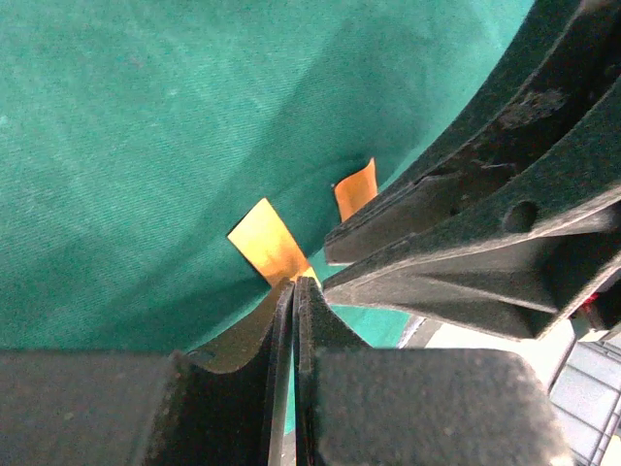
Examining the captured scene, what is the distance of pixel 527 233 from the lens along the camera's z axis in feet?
0.309

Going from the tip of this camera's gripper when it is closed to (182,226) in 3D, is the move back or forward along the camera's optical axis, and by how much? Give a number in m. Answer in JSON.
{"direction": "back", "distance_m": 0.037}

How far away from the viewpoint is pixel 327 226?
166mm

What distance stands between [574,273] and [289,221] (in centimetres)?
9.4

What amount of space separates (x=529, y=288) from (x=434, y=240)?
0.038 metres

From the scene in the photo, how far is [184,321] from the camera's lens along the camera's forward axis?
5.01 inches

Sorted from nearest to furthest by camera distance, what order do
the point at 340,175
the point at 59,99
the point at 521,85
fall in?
the point at 59,99
the point at 521,85
the point at 340,175

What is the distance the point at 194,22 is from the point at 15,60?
1.55 inches

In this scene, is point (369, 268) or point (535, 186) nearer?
point (535, 186)

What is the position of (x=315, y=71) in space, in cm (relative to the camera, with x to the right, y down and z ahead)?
(0.1, -5.6, 12.7)

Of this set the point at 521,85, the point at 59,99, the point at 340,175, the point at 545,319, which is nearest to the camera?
the point at 59,99

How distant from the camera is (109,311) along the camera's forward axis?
0.105 m

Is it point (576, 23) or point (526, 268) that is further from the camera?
point (526, 268)

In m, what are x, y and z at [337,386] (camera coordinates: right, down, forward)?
(0.002, 0.012, 0.031)

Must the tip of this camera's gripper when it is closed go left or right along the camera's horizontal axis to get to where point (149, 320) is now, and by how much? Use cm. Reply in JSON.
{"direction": "left", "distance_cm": 4.4}

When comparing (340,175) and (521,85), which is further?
(340,175)

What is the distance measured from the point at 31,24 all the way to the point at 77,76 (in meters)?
0.011

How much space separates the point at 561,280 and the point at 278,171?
3.79 inches

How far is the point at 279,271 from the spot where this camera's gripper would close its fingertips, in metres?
0.009

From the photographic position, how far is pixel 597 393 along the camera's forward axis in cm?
215.2

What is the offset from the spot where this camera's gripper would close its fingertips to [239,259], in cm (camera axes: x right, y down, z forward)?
(-1.9, -1.1, -1.4)

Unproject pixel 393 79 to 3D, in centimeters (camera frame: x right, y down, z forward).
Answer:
(3.4, -6.7, 16.0)

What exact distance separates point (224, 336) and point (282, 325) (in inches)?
0.56

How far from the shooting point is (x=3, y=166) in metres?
0.076

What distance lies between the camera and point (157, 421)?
0.096 ft

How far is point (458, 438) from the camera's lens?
29 mm

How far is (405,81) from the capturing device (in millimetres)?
167
